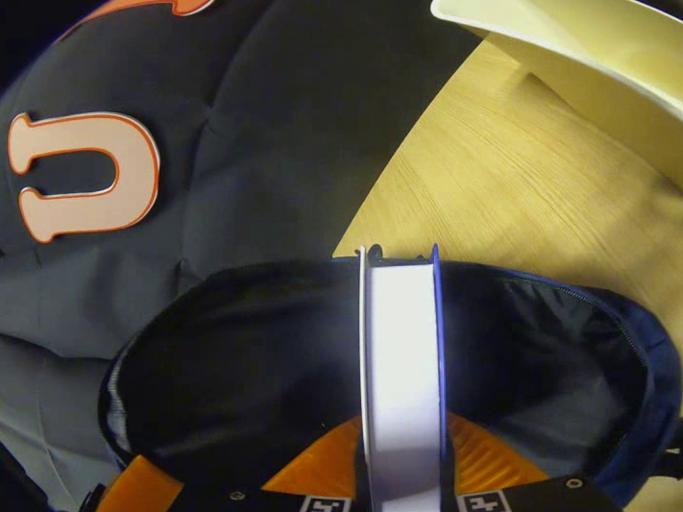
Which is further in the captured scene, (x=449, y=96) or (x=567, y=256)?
(x=449, y=96)

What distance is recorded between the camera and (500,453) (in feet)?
0.261

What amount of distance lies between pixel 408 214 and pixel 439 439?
0.390m

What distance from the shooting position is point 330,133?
0.449 m

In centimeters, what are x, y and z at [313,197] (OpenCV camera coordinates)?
(-5.0, -11.6, 53.2)

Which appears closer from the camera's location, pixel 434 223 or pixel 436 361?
pixel 436 361

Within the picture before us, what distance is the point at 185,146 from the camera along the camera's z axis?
0.381 metres

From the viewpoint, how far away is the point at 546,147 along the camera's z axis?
0.249 metres

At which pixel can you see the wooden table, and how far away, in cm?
(544, 191), 25.0 cm

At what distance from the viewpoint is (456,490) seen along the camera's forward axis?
63 millimetres

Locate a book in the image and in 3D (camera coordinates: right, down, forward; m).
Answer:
[401,374], at (0.024, 0.056, 0.120)

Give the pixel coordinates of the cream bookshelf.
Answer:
(639, 56)

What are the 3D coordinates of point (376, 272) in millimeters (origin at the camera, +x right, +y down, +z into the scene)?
(16, 9, 142)

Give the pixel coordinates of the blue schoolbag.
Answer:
(639, 383)

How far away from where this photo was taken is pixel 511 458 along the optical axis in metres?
0.075

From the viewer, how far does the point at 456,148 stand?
37.6 cm

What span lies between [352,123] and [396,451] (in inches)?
18.50

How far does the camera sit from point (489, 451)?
0.273ft

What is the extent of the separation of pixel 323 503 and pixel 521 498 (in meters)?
0.057

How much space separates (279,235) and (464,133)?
0.363 meters

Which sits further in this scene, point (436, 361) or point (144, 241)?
point (144, 241)
